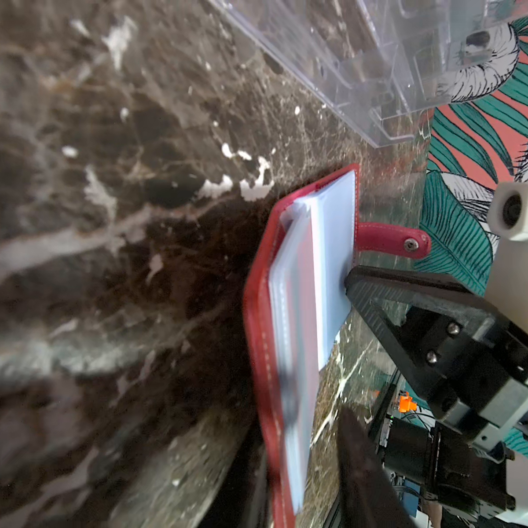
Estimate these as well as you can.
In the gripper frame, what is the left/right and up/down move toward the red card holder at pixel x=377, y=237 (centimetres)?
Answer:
5.6 right, then 0.4 up
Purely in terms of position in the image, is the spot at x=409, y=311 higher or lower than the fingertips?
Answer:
higher
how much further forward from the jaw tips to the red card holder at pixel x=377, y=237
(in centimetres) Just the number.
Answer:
13.2
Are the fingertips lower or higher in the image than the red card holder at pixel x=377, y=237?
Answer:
lower
